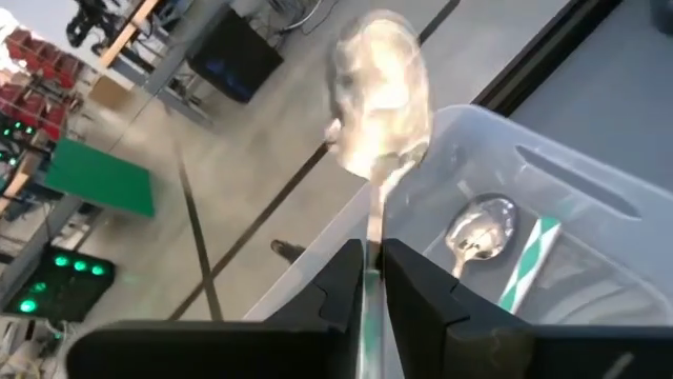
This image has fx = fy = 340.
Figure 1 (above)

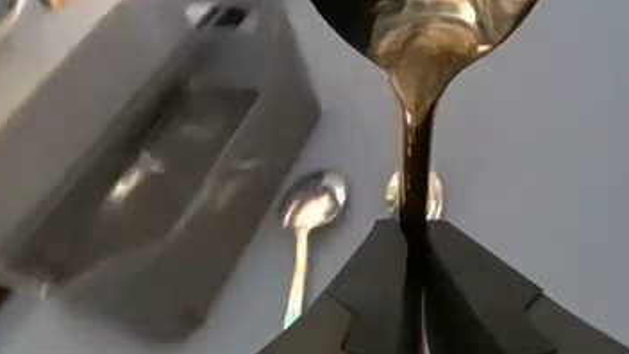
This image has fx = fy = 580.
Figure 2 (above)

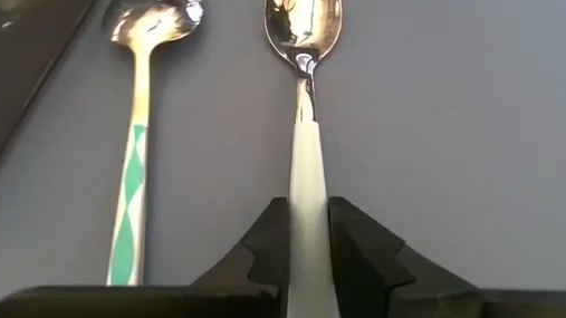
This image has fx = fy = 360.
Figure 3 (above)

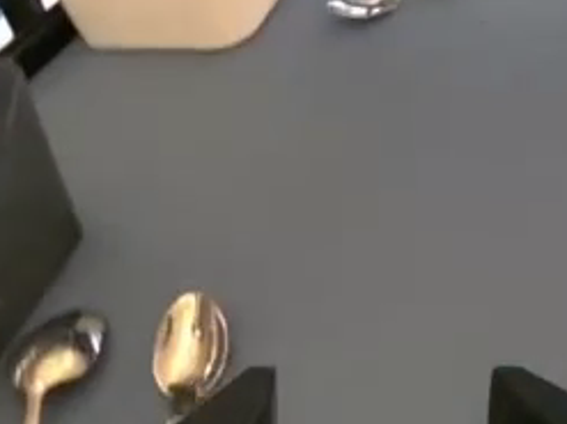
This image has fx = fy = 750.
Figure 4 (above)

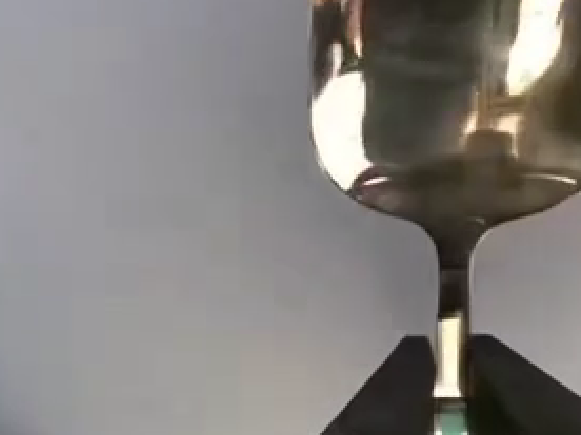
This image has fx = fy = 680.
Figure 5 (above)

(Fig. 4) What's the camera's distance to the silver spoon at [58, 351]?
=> 0.29 meters
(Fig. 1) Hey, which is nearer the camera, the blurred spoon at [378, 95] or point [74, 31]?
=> the blurred spoon at [378, 95]
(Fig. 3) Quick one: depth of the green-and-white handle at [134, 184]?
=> 0.09 meters
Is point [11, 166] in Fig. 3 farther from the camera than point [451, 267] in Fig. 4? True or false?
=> false
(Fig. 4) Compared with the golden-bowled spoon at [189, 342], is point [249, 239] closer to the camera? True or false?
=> false
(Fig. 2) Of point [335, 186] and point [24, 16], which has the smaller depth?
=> point [335, 186]
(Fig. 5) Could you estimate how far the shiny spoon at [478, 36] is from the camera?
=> 0.09 meters
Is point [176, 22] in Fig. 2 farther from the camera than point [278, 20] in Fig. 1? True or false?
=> false
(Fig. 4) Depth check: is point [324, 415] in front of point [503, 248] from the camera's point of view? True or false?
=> true
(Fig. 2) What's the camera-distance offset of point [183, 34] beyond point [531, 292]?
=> 0.32 meters
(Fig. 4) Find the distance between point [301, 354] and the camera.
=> 0.27 meters
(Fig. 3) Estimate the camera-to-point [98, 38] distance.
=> 0.11 meters
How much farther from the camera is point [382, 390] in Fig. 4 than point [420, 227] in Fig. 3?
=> 0.15 meters
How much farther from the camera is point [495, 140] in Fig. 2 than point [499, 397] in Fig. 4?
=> 0.20 meters
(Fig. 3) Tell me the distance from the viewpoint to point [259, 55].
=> 0.11 meters
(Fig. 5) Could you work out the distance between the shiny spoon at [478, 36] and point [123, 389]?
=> 0.08 meters
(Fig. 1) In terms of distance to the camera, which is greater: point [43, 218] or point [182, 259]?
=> point [43, 218]
